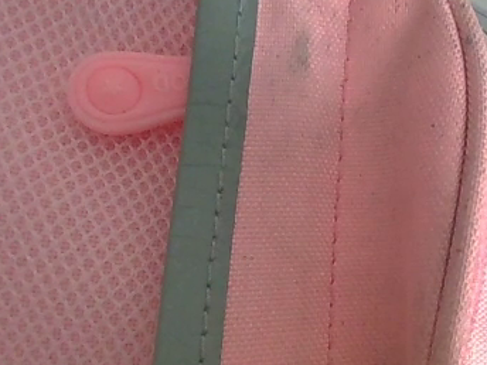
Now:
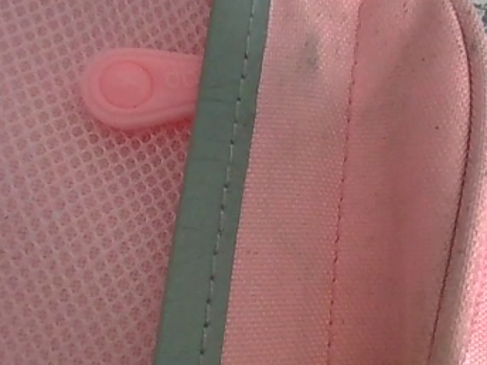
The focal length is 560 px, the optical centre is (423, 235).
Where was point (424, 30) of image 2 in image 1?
moved
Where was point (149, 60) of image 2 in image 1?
moved
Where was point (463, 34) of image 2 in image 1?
moved
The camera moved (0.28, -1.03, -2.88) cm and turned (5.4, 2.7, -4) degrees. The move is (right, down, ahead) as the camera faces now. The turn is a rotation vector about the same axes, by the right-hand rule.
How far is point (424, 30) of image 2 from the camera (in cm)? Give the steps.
In image 1: it moved, so can't triangulate
Depth ≈ 10.0 cm
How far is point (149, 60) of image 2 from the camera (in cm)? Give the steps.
In image 1: it moved, so can't triangulate
Depth ≈ 9.2 cm
